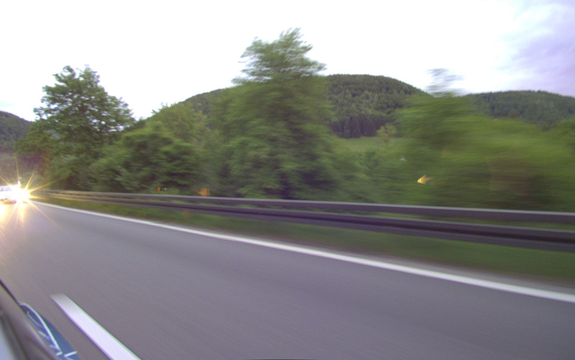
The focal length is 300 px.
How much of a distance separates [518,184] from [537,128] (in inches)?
846

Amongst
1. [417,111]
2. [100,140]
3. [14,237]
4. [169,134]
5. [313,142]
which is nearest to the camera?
[14,237]

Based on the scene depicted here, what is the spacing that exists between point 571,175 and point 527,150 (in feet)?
5.16

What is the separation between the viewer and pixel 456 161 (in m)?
10.9

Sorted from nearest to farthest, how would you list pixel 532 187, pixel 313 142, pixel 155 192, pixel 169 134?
pixel 532 187 < pixel 155 192 < pixel 169 134 < pixel 313 142

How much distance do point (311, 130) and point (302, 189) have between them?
468 centimetres

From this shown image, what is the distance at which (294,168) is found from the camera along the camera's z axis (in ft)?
74.7

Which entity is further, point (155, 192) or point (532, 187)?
point (155, 192)

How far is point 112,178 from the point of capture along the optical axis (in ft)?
82.8

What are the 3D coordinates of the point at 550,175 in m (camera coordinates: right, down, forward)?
(8.86, -0.13, 9.89)

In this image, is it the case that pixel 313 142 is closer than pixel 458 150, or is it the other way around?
pixel 458 150

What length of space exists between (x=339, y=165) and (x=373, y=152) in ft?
143

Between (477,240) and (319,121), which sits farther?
(319,121)

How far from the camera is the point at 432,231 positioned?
557 centimetres

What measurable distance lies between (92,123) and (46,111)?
4.75 metres

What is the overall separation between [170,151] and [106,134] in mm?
17448

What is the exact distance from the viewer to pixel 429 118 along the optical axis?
14104 millimetres

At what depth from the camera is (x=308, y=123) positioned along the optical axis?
25.1 m

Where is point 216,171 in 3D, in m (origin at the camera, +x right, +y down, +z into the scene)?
(-6.52, -0.70, 29.48)

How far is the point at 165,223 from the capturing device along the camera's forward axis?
11487mm

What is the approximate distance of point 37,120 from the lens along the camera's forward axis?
33.8 metres

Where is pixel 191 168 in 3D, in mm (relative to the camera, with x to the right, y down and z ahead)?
(-7423, -828, 24201)

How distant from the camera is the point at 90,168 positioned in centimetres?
2951
